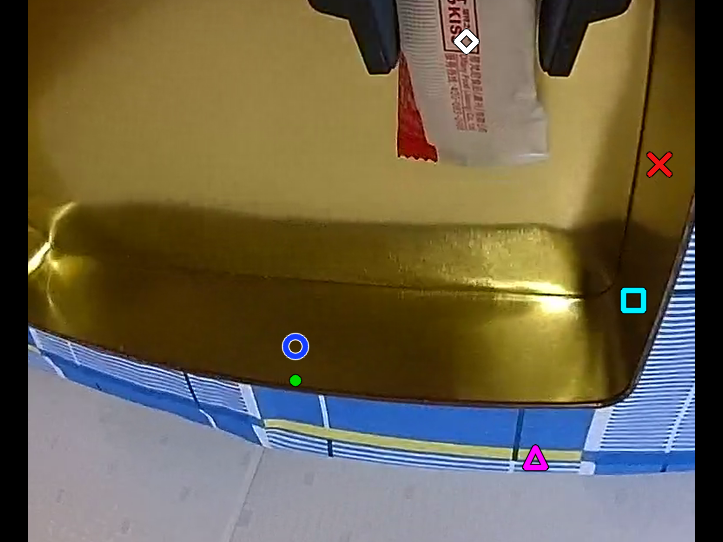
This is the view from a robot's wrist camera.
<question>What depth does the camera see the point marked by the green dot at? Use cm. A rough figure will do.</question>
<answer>17</answer>
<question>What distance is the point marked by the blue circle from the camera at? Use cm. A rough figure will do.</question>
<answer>19</answer>
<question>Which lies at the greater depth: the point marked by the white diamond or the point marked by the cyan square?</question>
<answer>point marked by the cyan square</answer>
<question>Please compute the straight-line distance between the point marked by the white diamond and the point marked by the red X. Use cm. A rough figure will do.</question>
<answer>6</answer>
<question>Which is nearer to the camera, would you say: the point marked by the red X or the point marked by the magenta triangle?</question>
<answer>point marked by the red X</answer>
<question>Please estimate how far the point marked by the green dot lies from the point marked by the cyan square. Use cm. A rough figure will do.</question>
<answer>11</answer>
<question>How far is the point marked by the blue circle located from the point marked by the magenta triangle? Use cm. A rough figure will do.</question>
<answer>14</answer>
